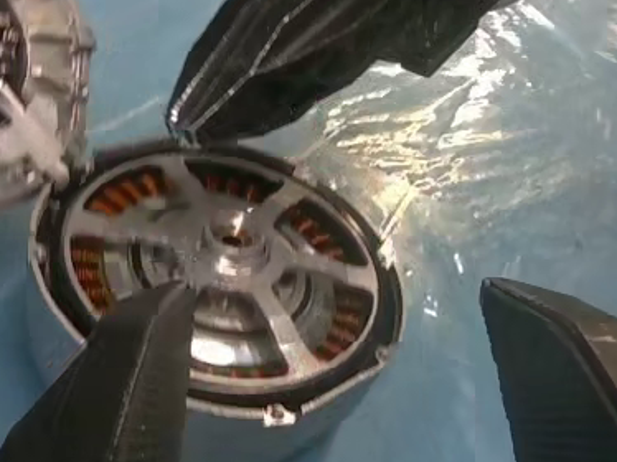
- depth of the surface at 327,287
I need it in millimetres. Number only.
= 168
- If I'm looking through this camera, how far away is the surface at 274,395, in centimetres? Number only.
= 13.7
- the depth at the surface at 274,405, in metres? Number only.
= 0.135
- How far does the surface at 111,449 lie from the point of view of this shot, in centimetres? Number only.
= 6.3
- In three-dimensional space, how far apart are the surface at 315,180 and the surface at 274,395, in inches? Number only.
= 3.0
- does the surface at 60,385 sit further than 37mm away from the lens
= Yes
